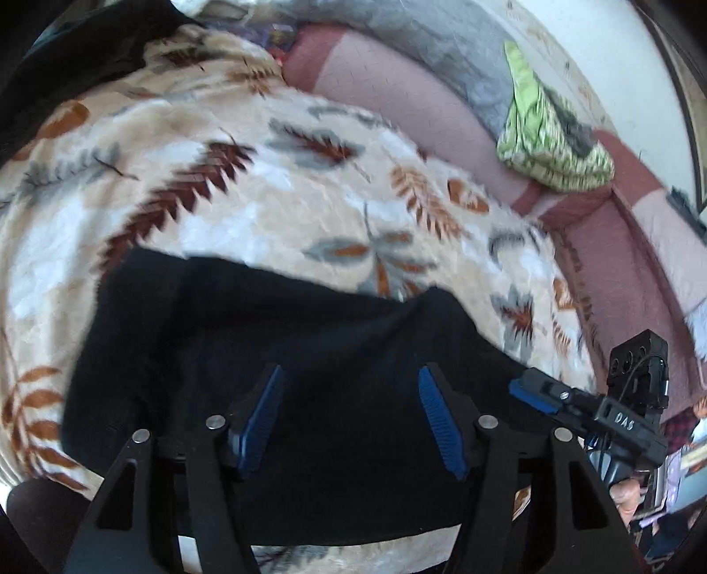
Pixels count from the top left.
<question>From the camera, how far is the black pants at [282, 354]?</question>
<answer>approximately 146 millimetres</answer>
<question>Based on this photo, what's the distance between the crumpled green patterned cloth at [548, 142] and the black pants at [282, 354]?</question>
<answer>approximately 666 millimetres</answer>
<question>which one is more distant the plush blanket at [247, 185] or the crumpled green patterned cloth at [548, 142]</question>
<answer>the crumpled green patterned cloth</answer>
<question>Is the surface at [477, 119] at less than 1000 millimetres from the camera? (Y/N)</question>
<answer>Y</answer>
